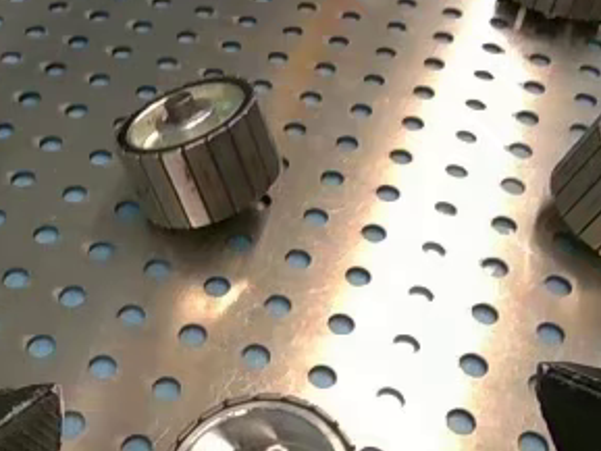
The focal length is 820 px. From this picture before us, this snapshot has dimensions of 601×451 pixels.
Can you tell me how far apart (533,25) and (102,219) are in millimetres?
158

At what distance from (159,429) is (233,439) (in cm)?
3.1

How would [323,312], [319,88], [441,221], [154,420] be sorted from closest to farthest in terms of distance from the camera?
[154,420] < [323,312] < [441,221] < [319,88]

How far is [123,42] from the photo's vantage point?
25.7 centimetres

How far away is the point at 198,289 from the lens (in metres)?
0.194

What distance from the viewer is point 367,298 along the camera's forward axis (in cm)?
19.5

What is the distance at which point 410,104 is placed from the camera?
0.808 feet

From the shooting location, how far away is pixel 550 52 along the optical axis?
26.9cm

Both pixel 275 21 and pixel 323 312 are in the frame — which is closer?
pixel 323 312

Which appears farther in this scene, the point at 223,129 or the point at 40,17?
the point at 40,17

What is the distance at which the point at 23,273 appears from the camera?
0.194 m

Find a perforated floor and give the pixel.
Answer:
[198,154]

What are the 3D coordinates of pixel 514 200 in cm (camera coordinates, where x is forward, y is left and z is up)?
(22.2, -5.6, 0.6)

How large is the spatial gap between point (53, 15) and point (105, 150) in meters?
0.068

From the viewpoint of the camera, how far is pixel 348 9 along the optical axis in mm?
277

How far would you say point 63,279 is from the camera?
19.2cm

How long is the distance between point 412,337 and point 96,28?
0.145m

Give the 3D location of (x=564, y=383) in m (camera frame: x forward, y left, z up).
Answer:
(0.104, -0.033, -0.020)
